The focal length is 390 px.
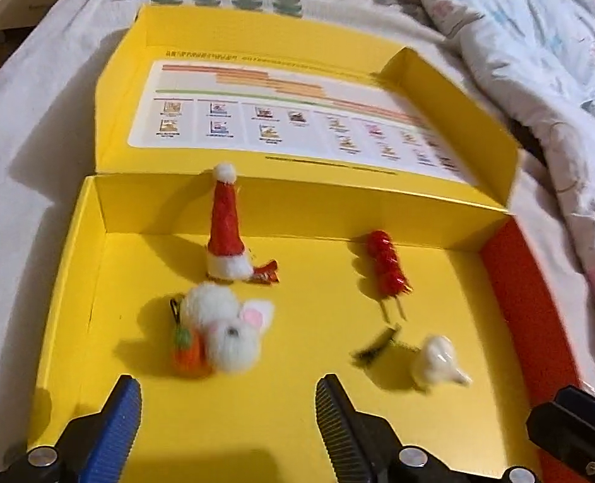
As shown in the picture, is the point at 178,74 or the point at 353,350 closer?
the point at 353,350

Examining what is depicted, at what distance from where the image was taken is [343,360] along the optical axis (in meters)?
0.235

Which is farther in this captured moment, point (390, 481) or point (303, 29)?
point (303, 29)

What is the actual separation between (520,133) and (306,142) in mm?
419

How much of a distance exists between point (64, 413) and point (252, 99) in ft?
0.904

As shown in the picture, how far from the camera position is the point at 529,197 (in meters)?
0.422

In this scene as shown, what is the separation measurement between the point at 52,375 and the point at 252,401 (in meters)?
0.110

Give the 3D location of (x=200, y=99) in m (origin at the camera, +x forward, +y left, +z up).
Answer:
(0.302, 0.076, 0.119)

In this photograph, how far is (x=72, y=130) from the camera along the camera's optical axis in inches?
11.11

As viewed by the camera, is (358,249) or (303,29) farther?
(303,29)

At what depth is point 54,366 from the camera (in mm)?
145

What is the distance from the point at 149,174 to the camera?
22.3cm

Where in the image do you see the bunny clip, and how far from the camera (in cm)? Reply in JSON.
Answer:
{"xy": [226, 338], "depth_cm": 18.7}

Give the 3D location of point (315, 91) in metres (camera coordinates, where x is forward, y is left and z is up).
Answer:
(0.365, -0.022, 0.147)

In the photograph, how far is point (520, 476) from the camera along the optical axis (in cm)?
6.7

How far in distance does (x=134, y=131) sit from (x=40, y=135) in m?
0.108

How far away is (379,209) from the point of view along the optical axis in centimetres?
27.8

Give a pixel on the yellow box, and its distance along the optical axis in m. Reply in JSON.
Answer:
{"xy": [69, 316], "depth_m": 0.170}

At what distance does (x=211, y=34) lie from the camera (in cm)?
39.3
